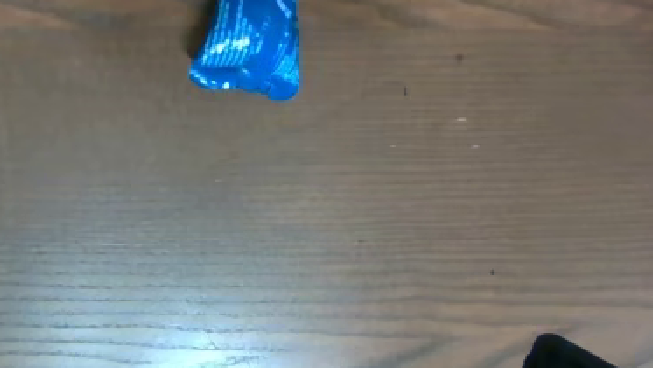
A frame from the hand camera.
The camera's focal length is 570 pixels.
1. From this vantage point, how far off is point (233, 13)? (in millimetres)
265 millimetres
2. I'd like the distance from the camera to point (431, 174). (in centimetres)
33.8 centimetres
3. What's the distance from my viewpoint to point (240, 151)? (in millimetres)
306 millimetres
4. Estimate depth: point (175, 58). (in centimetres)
29.3 centimetres
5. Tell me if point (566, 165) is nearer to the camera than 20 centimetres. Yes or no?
no
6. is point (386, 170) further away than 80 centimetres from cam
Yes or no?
no
